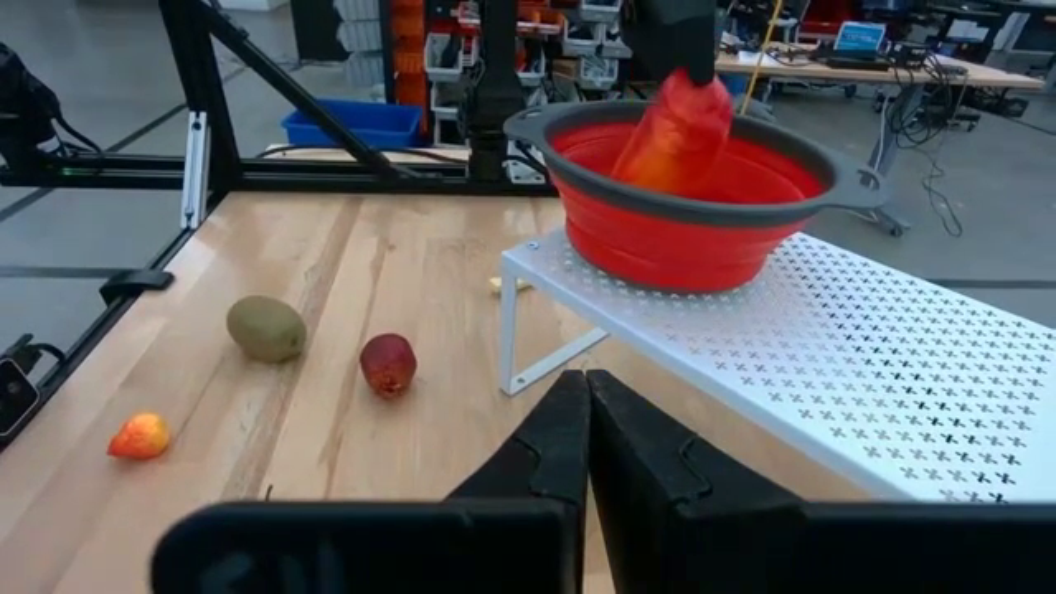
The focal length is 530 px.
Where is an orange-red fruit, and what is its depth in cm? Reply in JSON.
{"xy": [141, 439], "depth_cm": 36.7}
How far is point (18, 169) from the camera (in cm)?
68.4
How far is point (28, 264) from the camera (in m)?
2.01
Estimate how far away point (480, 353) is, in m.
0.49
